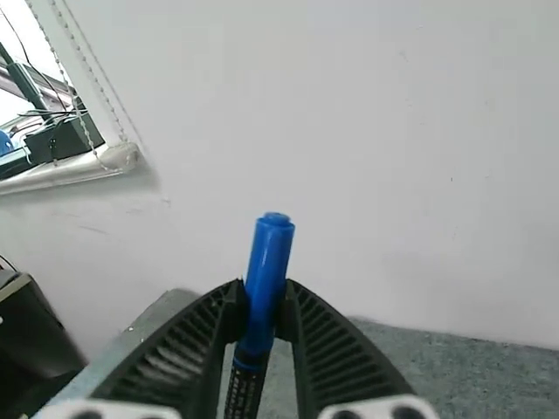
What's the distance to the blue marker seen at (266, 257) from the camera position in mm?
119
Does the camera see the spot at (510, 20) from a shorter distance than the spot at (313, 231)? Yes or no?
Yes.
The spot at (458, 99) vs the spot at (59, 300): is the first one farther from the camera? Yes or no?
No.
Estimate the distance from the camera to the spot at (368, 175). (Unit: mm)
382
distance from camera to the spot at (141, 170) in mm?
559
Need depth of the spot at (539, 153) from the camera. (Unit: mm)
293
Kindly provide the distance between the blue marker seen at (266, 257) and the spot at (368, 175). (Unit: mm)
280
